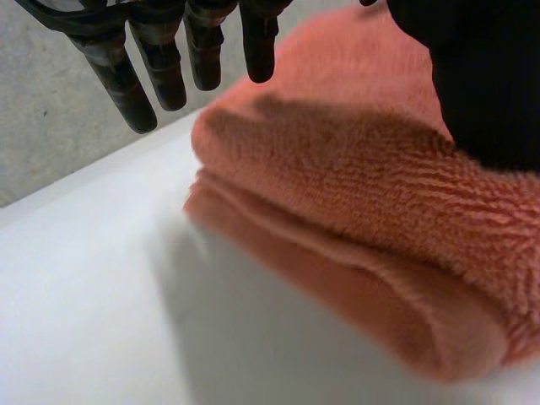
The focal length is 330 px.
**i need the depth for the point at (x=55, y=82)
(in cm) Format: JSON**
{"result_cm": 51.9}

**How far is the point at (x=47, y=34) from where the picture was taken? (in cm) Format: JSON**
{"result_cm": 50.4}

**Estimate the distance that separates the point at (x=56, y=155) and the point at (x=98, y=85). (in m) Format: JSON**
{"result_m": 0.135}

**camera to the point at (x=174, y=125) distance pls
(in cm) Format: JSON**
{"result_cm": 63.1}

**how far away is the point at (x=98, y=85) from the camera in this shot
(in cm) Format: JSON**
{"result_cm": 54.7}

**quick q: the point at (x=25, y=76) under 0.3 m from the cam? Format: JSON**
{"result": false}

